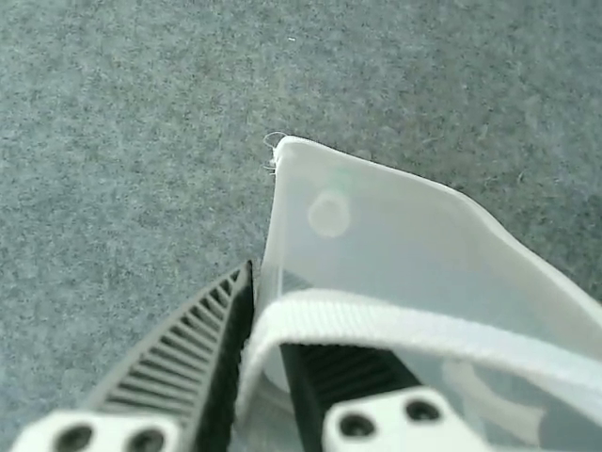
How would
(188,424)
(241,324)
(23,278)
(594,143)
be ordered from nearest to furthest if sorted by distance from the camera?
1. (188,424)
2. (241,324)
3. (23,278)
4. (594,143)

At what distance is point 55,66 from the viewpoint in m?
0.28

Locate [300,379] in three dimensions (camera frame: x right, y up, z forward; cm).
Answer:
(0.0, -3.1, 8.7)

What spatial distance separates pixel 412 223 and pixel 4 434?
0.27 meters

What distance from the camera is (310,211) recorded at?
25.2 centimetres

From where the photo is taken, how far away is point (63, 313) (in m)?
0.26

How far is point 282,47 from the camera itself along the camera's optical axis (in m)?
0.29

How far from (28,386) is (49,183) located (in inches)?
4.84

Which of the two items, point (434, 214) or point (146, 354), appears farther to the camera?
point (434, 214)

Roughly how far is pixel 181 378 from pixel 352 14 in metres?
0.29

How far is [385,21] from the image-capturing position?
301mm

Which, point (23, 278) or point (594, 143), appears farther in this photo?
point (594, 143)

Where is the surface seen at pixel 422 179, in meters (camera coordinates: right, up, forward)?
(0.083, 0.033, 0.288)

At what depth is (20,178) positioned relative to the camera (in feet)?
0.88

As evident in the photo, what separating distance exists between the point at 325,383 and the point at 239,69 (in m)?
0.25

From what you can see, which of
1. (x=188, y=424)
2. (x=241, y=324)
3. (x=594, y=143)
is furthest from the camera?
(x=594, y=143)

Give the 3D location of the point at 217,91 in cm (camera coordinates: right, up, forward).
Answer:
(-5.5, 9.0, 28.2)

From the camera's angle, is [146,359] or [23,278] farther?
[23,278]

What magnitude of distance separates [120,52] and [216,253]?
0.493 ft

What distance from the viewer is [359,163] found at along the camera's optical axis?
11.05 inches

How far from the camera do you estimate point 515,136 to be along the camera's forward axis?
302 millimetres

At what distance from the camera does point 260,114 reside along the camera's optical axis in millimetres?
281

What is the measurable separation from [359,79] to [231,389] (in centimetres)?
24.8
